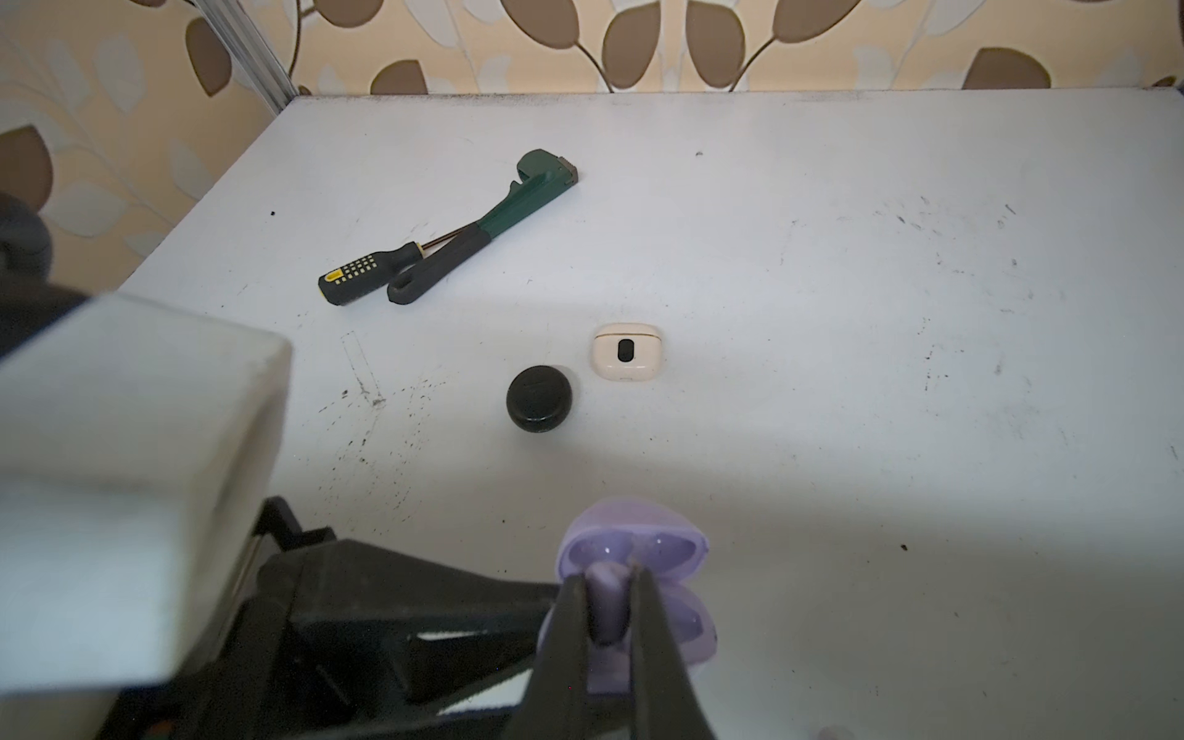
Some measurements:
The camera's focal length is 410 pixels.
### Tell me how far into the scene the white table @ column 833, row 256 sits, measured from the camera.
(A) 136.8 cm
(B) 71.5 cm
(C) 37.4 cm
C

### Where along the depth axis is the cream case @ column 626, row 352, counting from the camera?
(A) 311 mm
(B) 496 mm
A

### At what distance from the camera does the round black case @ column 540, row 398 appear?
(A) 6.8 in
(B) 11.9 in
B

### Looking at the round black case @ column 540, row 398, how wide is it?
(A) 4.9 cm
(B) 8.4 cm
A

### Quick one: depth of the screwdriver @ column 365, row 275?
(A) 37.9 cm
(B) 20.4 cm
A

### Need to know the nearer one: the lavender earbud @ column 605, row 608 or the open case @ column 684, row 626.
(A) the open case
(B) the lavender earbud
B

